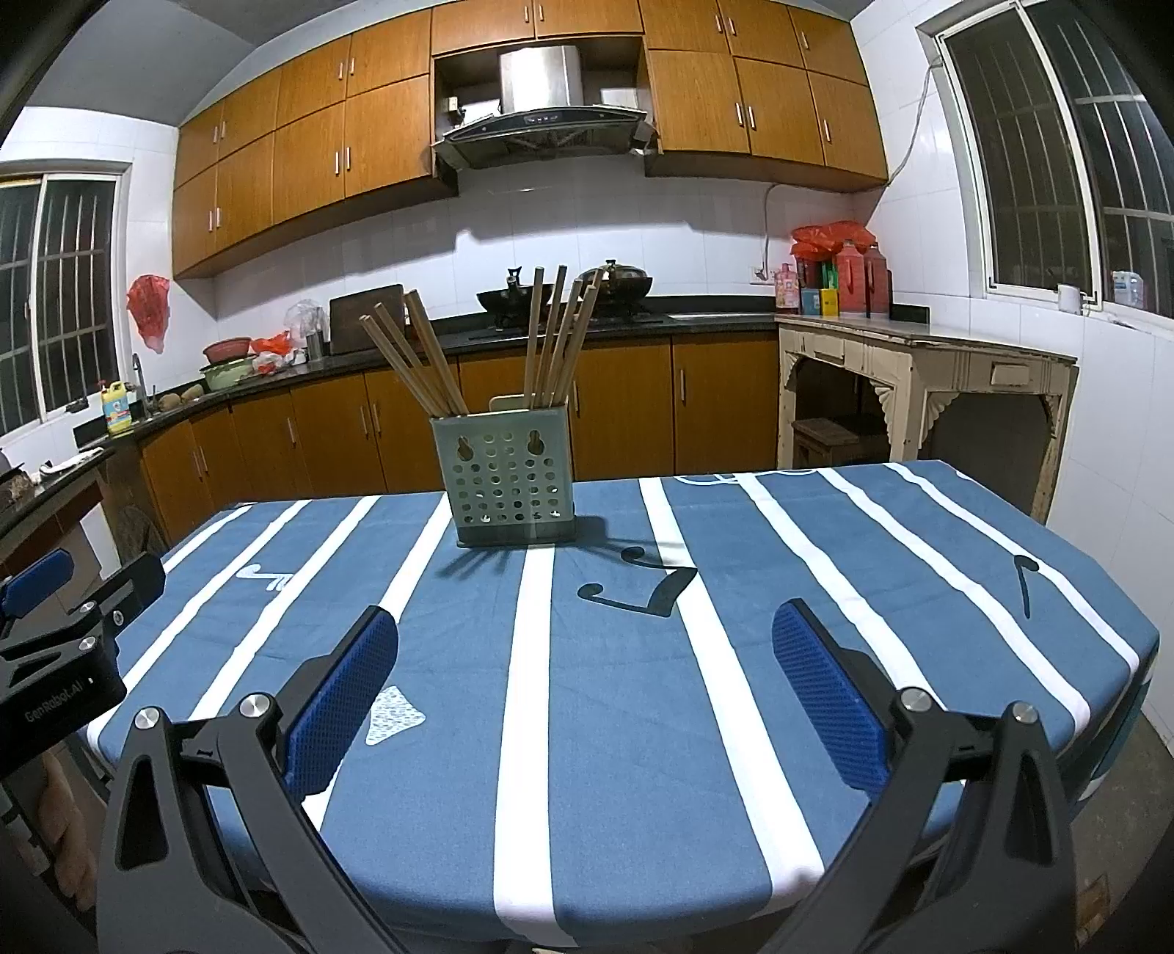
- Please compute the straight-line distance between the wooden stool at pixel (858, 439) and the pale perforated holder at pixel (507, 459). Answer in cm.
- 118.2 centimeters.
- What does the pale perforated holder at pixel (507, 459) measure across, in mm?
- 128 millimeters.
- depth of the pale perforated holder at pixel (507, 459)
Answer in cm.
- 42.7 centimeters.
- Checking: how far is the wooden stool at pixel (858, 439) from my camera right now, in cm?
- 119.2 centimeters.
